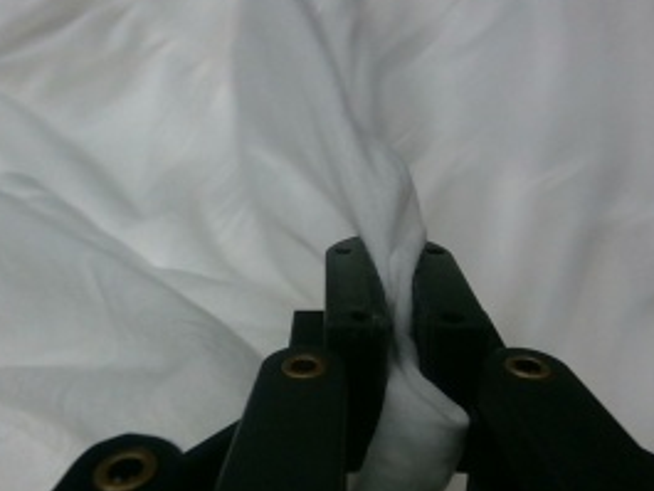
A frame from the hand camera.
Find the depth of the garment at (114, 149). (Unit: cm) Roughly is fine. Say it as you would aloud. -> twenty-seven centimetres
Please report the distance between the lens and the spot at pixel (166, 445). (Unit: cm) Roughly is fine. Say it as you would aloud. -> six centimetres
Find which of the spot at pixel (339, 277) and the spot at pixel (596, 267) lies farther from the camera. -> the spot at pixel (596, 267)
